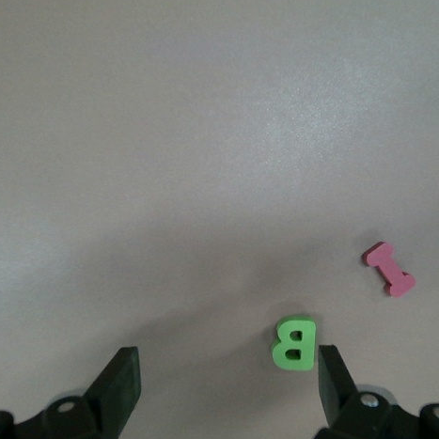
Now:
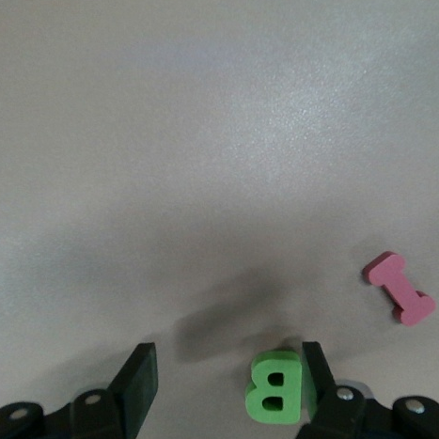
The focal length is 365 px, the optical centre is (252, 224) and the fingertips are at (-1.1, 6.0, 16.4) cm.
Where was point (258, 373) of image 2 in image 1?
[283, 331]
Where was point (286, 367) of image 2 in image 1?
[303, 326]
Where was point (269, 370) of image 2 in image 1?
[291, 329]
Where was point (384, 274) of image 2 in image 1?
[378, 258]
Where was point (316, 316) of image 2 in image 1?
[325, 289]
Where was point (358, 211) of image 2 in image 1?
[359, 211]
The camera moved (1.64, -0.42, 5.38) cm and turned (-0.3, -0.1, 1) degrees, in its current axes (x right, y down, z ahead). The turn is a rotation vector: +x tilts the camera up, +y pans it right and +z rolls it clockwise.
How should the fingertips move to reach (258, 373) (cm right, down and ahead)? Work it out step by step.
Match in image 1: (283, 331)
Lens distortion: small
With the camera's turn undone = (283, 331) rotated by (0.3, 0.1, -1) degrees = (285, 328)
Disparity in y = 328 - 373 = -45 px
Pixels from centre = 328 - 224 = 104 px
Depth = (focal length * move down - pixels from centre * move ahead) / disparity = (365 * (-0.42) - 104 * 5.38) / (-45) = (-153.3 - 559.52) / (-45) = -712.82 / (-45) = 15.8 cm
Right of the camera = (x - centre x) * depth / focal length = (258 - 252) * 15.8 / 365 = 0.3 cm
Down from the camera = (y - centre y) * depth / focal length = (373 - 224) * 15.8 / 365 = 6.4 cm
From the fingertips = (right, down, depth) - fingertips = (0.3, 6.4, 15.8) - (-1.1, 6.0, 16.4) = (1.4, 0.4, -0.6) cm
Would closing now pinch that exact spot? yes
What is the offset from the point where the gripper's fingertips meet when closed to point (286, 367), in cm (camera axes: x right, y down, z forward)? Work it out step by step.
Match in image 1: (303, 326)
Lens distortion: small
With the camera's turn undone = (303, 326) rotated by (0.3, 0.1, -1) degrees = (305, 323)
Disparity in y = 323 - 367 = -44 px
Pixels from centre = 323 - 224 = 99 px
Depth = (focal length * move down - pixels from centre * move ahead) / disparity = (365 * (-0.42) - 99 * 5.38) / (-44) = (-153.3 - 532.62) / (-44) = -685.92 / (-44) = 15.6 cm
Right of the camera = (x - centre x) * depth / focal length = (286 - 252) * 15.6 / 365 = 1.5 cm
Down from the camera = (y - centre y) * depth / focal length = (367 - 224) * 15.6 / 365 = 6.1 cm
From the fingertips = (right, down, depth) - fingertips = (1.5, 6.1, 15.6) - (-1.1, 6.0, 16.4) = (2.6, 0.1, -0.8) cm
Would closing now pinch that exact spot? maybe
